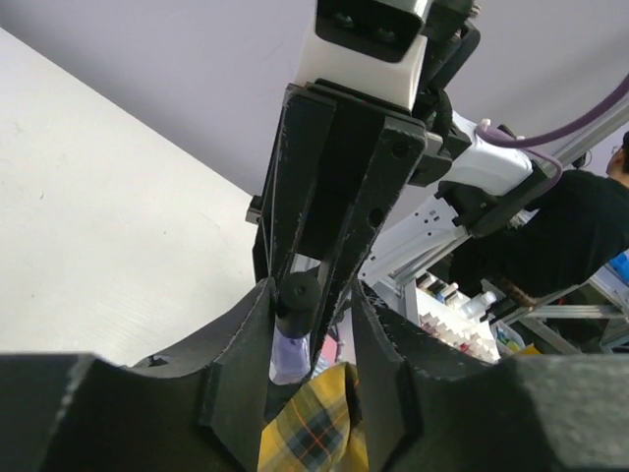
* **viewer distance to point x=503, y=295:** 2.01 metres
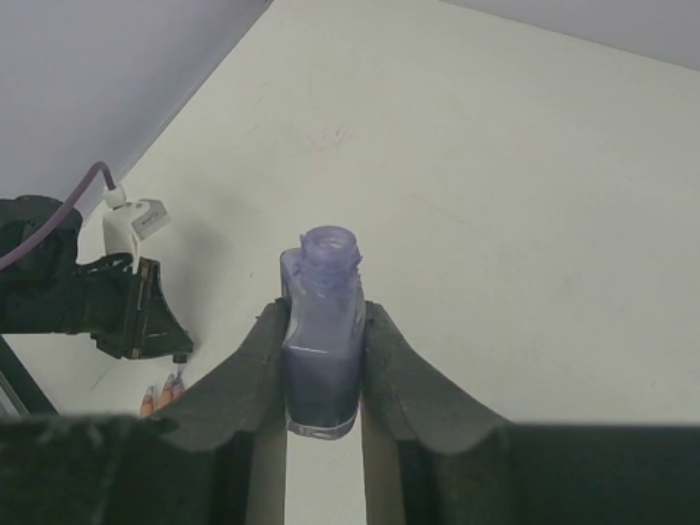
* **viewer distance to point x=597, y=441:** 0.03 metres
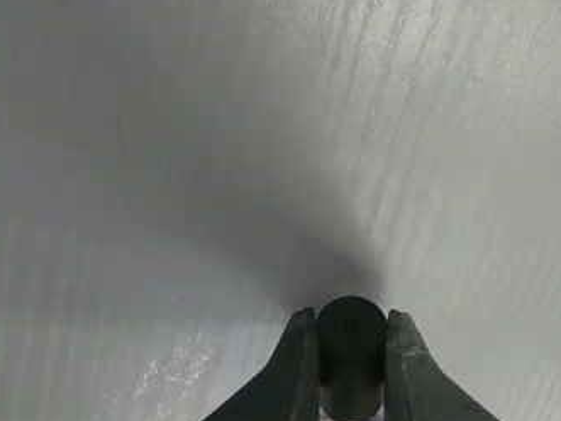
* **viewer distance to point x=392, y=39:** 0.13 metres
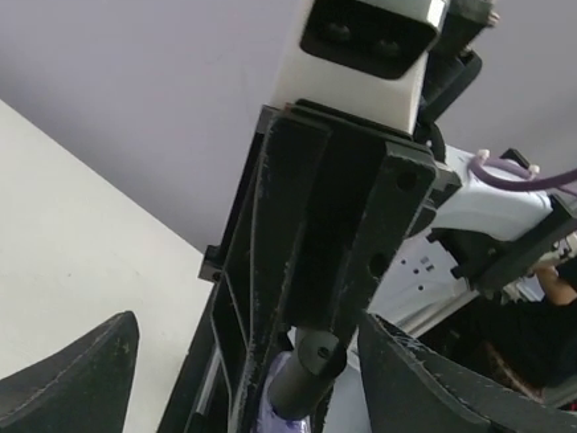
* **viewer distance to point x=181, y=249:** 0.82 metres
